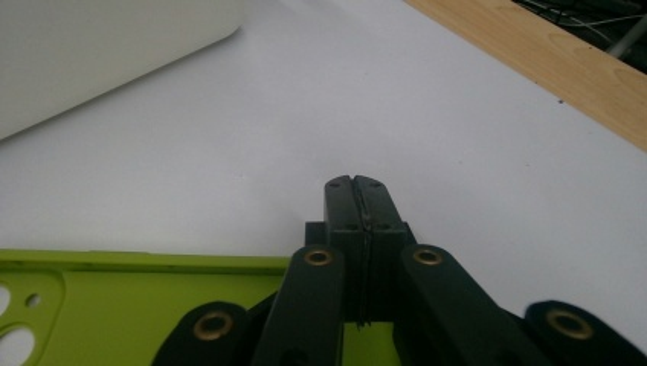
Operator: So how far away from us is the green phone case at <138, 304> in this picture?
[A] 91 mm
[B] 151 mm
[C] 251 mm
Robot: A
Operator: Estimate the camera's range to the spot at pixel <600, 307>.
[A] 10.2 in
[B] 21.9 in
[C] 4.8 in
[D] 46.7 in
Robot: C
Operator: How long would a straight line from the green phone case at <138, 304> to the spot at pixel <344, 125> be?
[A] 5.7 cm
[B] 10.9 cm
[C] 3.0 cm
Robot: B
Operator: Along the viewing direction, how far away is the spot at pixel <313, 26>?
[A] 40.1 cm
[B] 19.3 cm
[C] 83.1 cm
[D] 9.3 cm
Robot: B
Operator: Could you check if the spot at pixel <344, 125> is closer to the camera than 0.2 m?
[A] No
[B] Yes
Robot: B
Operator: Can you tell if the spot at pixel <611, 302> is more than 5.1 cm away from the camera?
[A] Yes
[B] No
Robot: A
